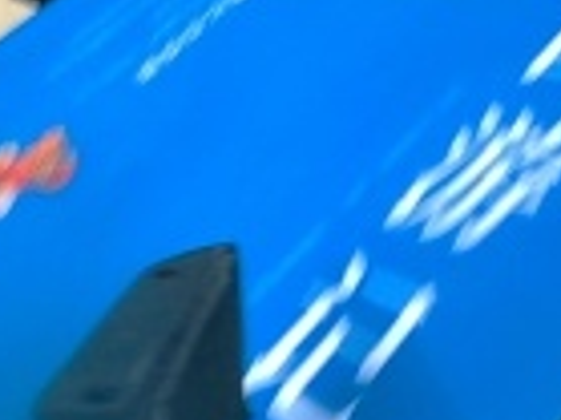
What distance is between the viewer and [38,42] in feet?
0.73

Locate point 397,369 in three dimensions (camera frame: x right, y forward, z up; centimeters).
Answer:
(1.7, 12.6, -2.3)

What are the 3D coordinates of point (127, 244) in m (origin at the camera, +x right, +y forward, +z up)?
(-0.027, 0.167, -0.006)

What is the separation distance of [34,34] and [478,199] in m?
0.13

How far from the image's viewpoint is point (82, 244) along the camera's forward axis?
0.17 m

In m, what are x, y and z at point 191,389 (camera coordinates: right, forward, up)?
(-0.007, 0.078, -0.016)

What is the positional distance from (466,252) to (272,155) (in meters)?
0.05

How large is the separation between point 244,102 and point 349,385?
0.250 feet

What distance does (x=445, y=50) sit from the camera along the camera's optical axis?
0.17 metres

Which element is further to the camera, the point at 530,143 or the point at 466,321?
the point at 530,143

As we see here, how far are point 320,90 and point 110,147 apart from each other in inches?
1.76

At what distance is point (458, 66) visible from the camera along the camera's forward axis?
0.17 m

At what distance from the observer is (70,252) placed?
0.17m

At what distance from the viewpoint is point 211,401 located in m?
0.08

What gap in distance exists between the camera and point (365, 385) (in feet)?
0.41

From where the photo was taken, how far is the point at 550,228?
134mm

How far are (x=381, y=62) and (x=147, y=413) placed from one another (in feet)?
0.40

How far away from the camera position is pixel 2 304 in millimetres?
166

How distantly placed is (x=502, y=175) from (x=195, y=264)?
71 millimetres
